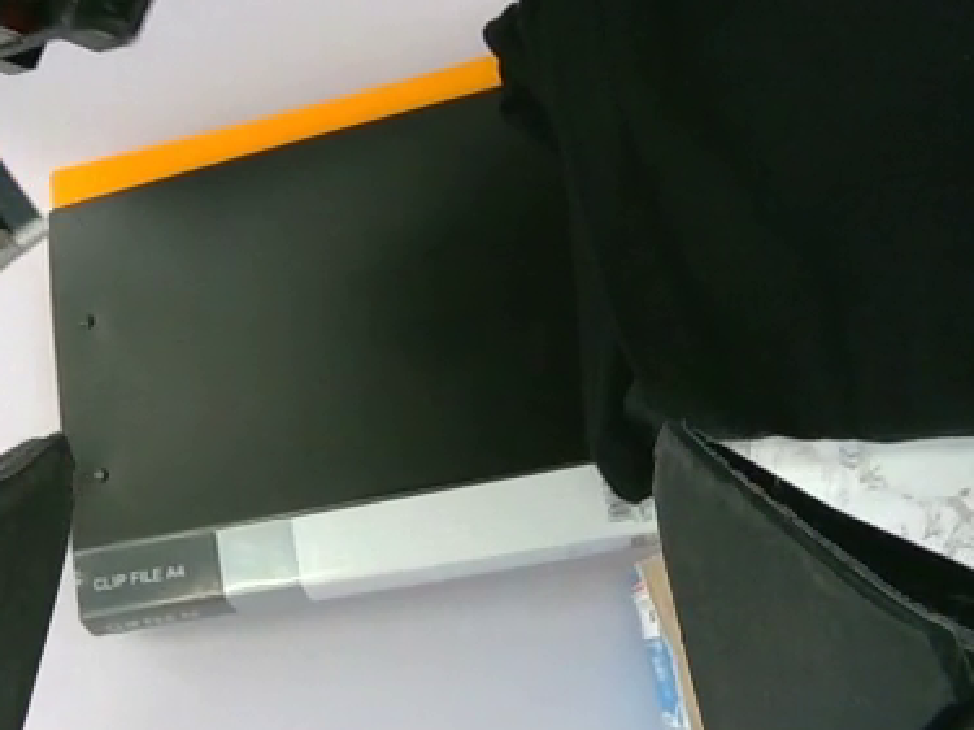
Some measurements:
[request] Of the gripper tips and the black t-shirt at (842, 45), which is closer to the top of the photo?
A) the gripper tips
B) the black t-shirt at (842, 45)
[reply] B
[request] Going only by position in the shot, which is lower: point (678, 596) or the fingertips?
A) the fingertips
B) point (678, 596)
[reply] B
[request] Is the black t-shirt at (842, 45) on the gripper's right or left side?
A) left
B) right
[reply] B
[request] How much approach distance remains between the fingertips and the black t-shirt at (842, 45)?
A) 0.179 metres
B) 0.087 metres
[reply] B
